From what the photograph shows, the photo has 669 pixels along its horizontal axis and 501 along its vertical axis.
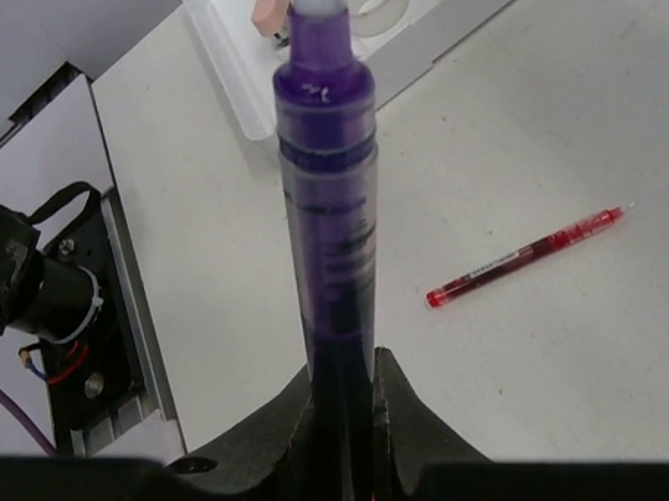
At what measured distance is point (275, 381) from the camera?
0.37 m

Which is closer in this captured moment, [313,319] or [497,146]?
[313,319]

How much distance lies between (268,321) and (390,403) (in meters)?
0.30

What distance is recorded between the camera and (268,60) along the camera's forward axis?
19.93 inches

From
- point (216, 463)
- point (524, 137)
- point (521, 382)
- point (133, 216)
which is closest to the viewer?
point (216, 463)

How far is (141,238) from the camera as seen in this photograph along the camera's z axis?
0.50 metres

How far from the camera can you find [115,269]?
49.1 centimetres

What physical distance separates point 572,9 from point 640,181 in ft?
0.45

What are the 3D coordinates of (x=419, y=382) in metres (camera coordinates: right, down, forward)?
(0.049, 0.076, 0.322)

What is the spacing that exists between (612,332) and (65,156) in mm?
551

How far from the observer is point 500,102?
14.67 inches

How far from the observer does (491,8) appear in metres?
0.40

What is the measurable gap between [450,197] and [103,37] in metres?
0.49

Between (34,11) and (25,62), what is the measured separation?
59 millimetres

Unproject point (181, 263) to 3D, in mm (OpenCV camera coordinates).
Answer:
(-119, 11, 464)

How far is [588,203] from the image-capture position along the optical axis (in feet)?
1.03

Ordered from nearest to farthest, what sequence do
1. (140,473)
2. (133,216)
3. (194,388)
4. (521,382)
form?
(140,473), (521,382), (194,388), (133,216)

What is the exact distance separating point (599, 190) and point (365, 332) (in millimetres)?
280

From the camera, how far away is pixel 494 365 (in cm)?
30.4

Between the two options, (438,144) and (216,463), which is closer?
(216,463)

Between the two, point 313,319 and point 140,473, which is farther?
point 313,319

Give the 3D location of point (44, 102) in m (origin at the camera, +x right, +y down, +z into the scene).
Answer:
(-0.328, -0.167, 0.694)

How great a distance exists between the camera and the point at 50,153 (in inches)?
24.94
